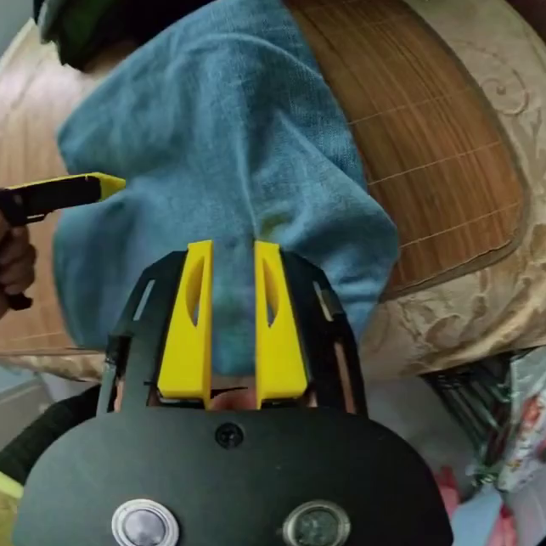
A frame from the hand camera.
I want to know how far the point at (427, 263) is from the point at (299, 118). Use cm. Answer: Roughly 15.2 cm.
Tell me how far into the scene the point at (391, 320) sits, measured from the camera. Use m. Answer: Roughly 0.192 m.
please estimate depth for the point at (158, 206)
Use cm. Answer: That's 16.9 cm.
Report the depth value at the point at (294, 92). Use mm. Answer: I'd estimate 119 mm.
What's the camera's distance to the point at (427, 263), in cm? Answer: Around 18.1 cm.
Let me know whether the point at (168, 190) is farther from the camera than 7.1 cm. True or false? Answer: True
